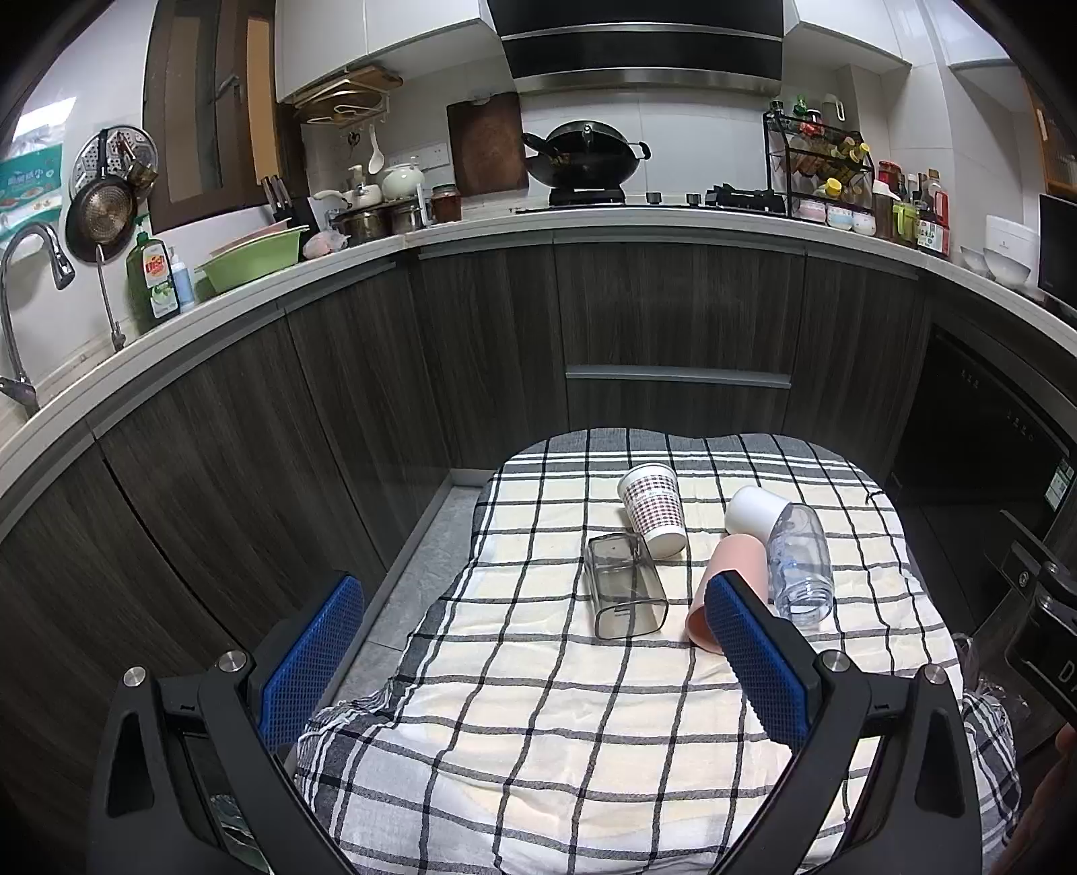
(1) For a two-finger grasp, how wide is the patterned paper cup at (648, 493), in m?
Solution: 0.061 m
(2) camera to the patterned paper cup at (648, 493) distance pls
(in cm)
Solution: 44.5 cm
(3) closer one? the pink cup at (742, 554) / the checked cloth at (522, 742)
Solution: the checked cloth
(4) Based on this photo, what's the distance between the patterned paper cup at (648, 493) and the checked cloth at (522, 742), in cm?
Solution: 28.8 cm
